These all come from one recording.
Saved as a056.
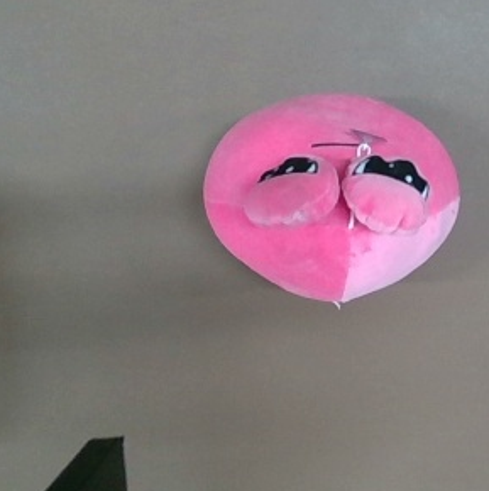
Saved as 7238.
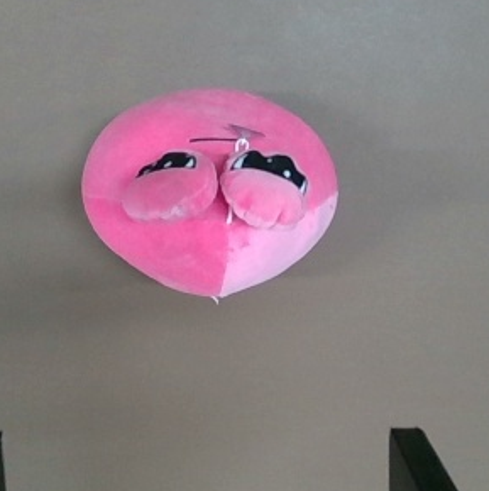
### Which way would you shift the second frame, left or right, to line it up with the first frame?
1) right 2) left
1)

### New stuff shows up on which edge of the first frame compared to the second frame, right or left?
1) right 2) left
2)

